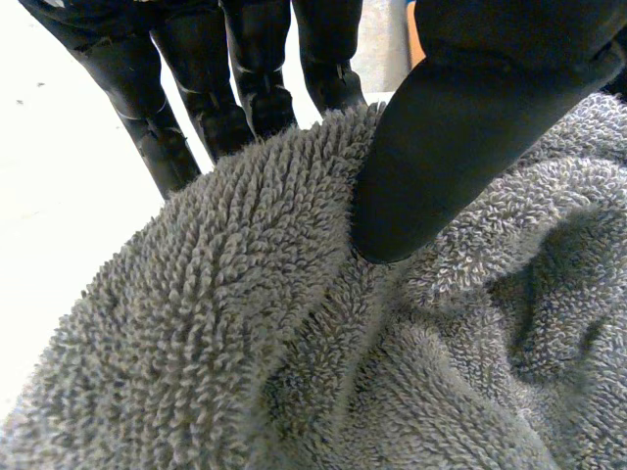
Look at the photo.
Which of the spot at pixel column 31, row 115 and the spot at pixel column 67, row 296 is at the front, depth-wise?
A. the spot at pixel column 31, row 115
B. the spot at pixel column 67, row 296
B
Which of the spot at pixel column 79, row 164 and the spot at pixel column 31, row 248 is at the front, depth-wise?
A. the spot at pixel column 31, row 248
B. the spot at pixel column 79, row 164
A
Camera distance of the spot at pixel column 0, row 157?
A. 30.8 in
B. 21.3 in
B
